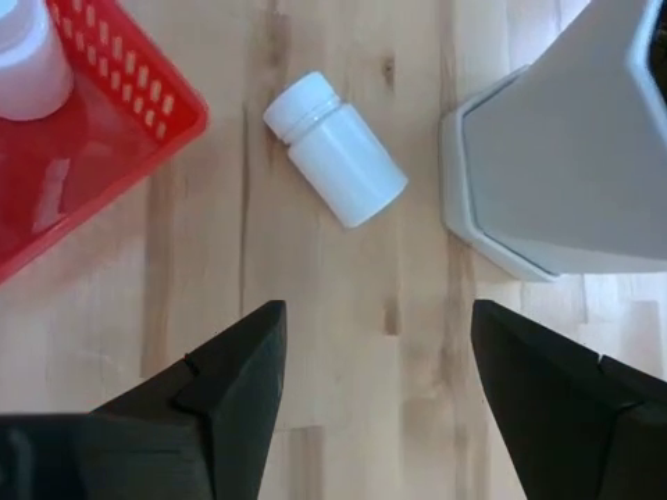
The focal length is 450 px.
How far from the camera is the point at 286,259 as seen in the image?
9.18 inches

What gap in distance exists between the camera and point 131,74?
0.604 ft

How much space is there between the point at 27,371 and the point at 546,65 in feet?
0.833

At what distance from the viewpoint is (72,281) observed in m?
0.200

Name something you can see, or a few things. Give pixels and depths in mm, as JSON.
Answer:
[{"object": "basket", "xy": [31, 181], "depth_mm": 196}]

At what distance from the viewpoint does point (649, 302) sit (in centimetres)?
32.4

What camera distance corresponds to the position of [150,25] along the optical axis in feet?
0.724

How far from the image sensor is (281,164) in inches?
9.33

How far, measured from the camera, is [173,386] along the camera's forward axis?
0.066 meters

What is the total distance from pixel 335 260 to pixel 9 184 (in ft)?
0.493

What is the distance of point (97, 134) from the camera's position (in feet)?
0.679

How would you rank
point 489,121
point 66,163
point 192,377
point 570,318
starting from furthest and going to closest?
point 570,318 > point 489,121 > point 66,163 > point 192,377

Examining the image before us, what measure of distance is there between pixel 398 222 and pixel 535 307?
0.111 metres

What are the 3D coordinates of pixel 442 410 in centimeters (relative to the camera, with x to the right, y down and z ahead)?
(6.2, 9.1, 25.6)

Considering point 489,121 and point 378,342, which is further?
point 378,342

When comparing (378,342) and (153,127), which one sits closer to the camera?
(153,127)

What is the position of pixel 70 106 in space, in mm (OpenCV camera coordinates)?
(-118, -64, 204)

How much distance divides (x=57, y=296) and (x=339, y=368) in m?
0.135
